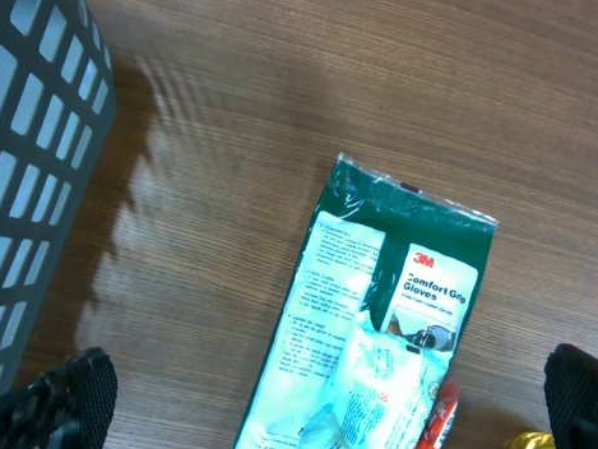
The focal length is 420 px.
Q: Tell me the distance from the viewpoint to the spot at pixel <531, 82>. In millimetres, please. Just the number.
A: 339
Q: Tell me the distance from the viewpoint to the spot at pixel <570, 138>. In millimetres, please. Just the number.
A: 335
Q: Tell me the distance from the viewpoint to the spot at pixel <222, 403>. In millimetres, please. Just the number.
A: 295
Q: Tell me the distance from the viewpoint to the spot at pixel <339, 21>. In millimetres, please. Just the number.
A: 336
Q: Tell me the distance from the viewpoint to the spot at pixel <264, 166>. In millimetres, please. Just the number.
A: 317
